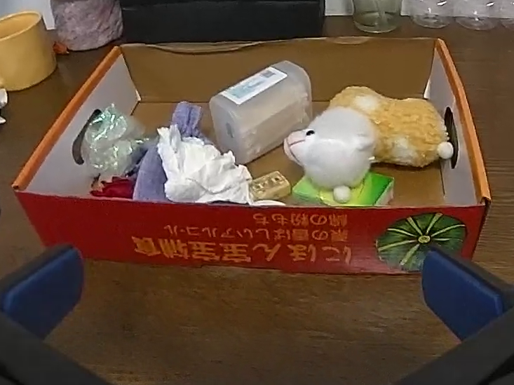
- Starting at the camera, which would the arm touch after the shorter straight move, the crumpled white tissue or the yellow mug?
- The crumpled white tissue.
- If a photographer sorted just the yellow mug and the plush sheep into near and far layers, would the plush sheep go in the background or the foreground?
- The foreground.
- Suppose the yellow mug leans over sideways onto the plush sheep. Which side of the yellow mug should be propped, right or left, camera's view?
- Right.
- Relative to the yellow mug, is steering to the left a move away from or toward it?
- Toward.
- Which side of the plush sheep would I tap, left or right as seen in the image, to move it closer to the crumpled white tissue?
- Right.
